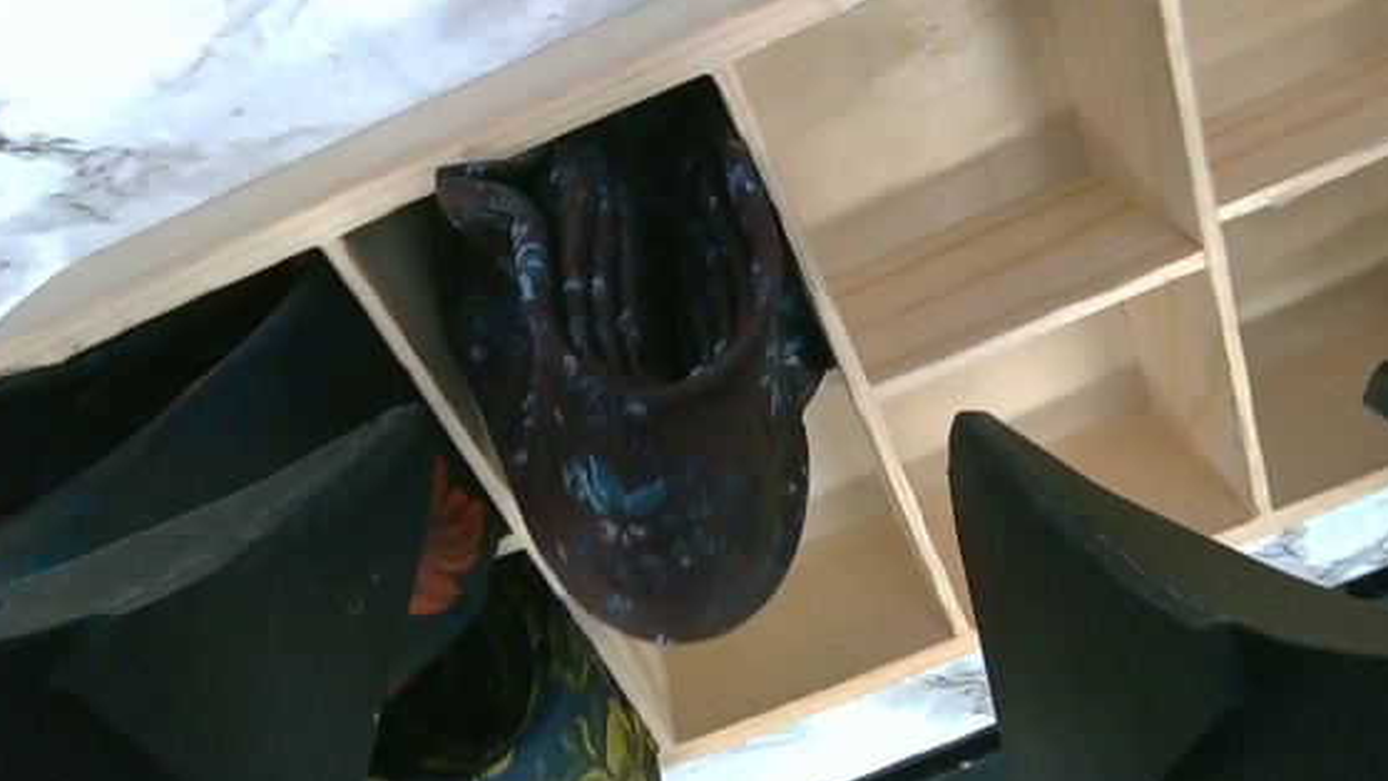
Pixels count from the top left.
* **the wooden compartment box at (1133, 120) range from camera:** 200 millimetres
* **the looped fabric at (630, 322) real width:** 66 millimetres
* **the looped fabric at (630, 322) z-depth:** 149 millimetres
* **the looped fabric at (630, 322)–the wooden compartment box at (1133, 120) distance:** 118 millimetres
